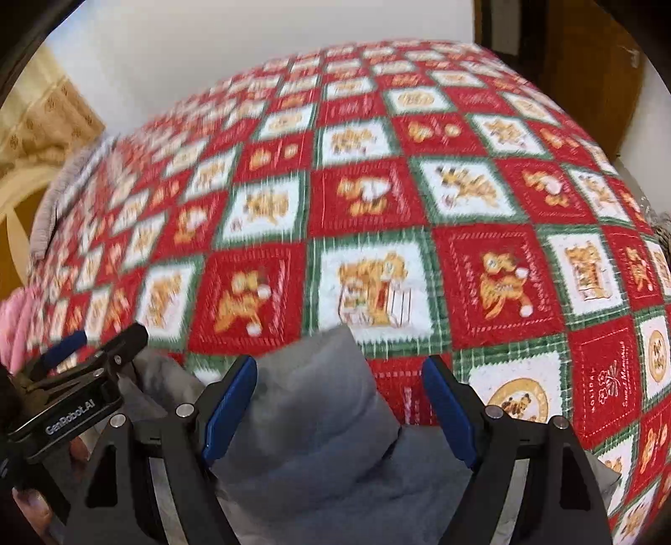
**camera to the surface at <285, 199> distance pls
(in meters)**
Roughly 0.25m

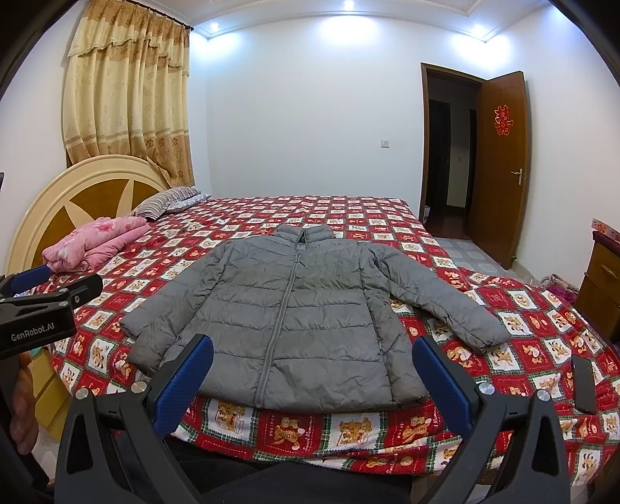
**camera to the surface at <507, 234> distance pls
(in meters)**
Roughly 1.73m

